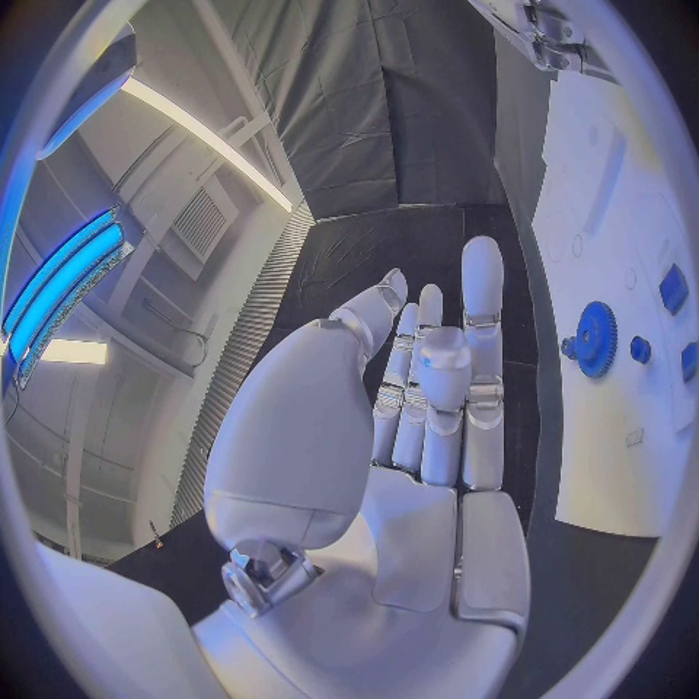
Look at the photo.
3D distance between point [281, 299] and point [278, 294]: 0.3 feet
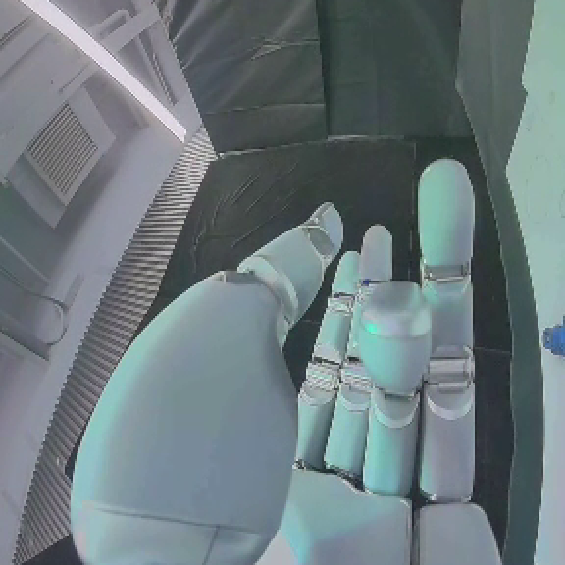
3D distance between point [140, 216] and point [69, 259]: 1.7 feet
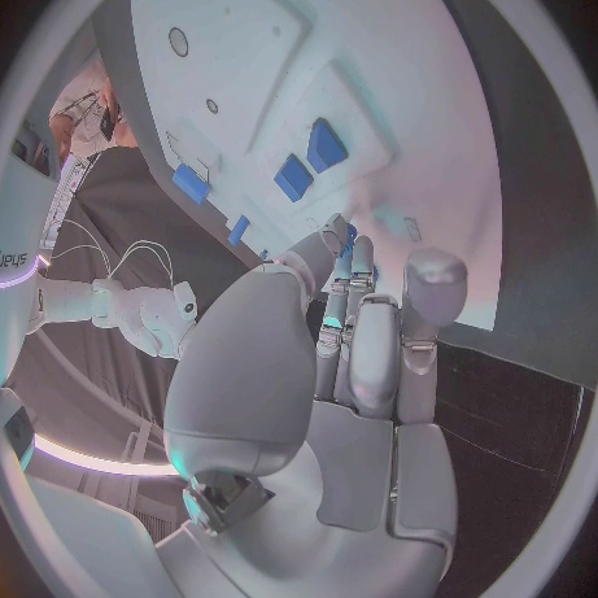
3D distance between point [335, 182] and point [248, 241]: 0.8 feet
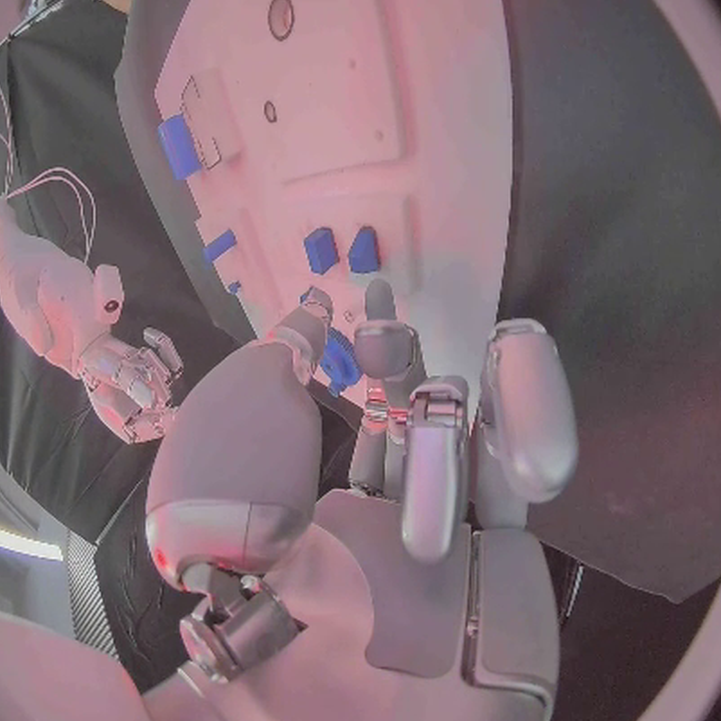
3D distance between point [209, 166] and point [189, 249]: 1.2 feet
